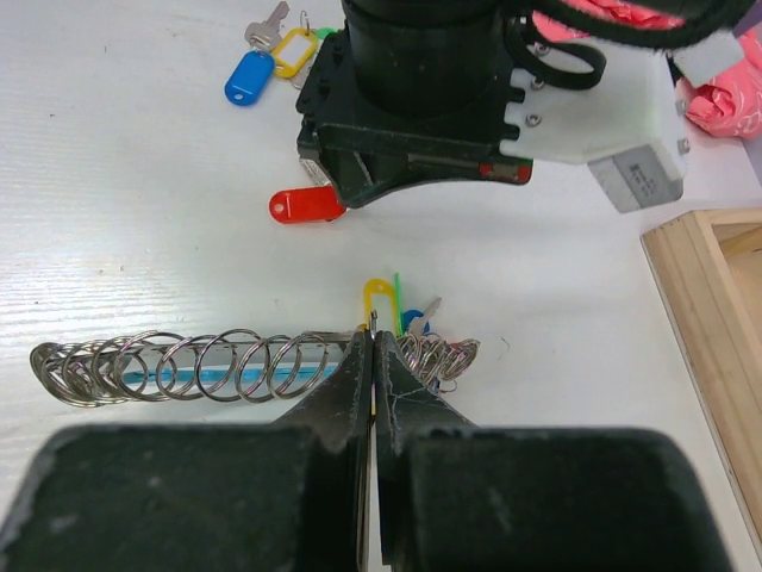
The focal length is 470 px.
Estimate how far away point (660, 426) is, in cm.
35.0
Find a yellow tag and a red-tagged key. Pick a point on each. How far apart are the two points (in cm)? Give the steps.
Yellow tag: at (298, 47), depth: about 33.4 cm
Red-tagged key: at (298, 205), depth: about 28.8 cm
Difference across the image: about 12.3 cm
Depth difference = 33.4 - 28.8 = 4.6 cm
Distance = sqrt(difference across the image^2 + depth difference^2) = sqrt(12.3^2 + 4.6^2) = 13.1 cm
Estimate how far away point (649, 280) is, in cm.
39.8
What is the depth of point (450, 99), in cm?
16.9
